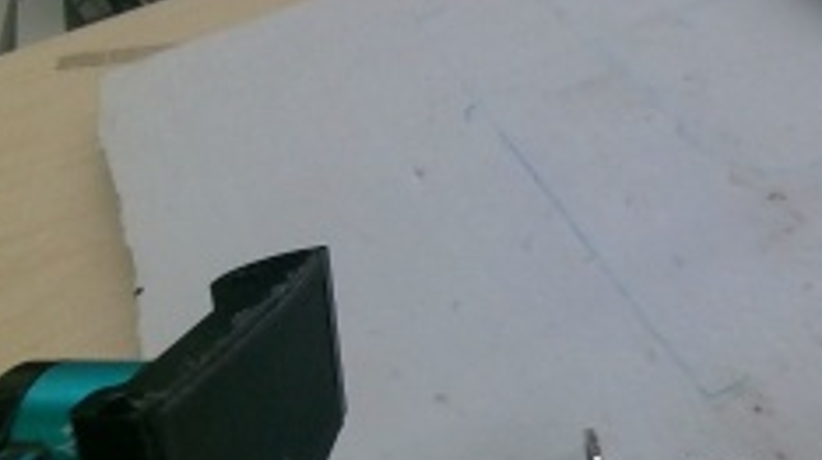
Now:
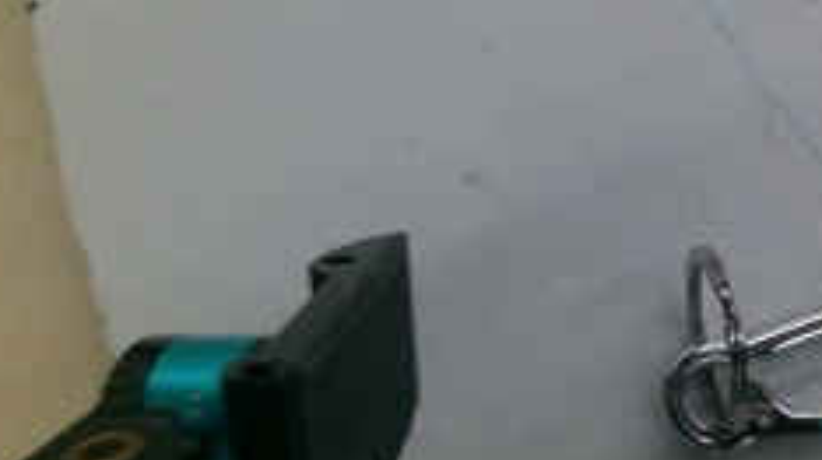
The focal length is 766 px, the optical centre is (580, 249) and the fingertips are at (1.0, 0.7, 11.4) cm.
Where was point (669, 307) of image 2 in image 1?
out of view
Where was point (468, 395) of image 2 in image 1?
out of view
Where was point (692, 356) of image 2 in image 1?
out of view
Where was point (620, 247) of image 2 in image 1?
[544, 442]
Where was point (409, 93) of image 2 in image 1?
[399, 340]
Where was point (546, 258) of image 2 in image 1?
[491, 452]
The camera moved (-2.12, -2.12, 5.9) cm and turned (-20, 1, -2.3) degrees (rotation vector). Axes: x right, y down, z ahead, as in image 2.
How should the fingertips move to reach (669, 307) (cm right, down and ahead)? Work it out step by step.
In image 1: out of view, so can't triangulate
Depth by eye ≈ 14.1 cm
Right of the camera = (x - centre x) × depth / focal length = (669 - 580) × 14.1 / 766 = 1.6 cm
Down from the camera = (y - centre y) × depth / focal length = (307 - 249) × 14.1 / 766 = 1.1 cm
From the fingertips = (right, down, depth) - fingertips = (1.6, 1.1, 14.1) - (1.0, 0.7, 11.4) = (0.6, 0.4, 2.7) cm
Would closing now pinch that exact spot? no
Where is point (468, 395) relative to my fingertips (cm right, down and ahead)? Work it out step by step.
In image 1: out of view, so can't triangulate
Depth by eye ≈ 13.7 cm
Right of the camera = (x - centre x) × depth / focal length = (468 - 580) × 13.7 / 766 = -2.0 cm
Down from the camera = (y - centre y) × depth / focal length = (395 - 249) × 13.7 / 766 = 2.6 cm
From the fingertips = (right, down, depth) - fingertips = (-2.0, 2.6, 13.7) - (1.0, 0.7, 11.4) = (-3.0, 1.9, 2.3) cm
Would closing now pinch that exact spot? no
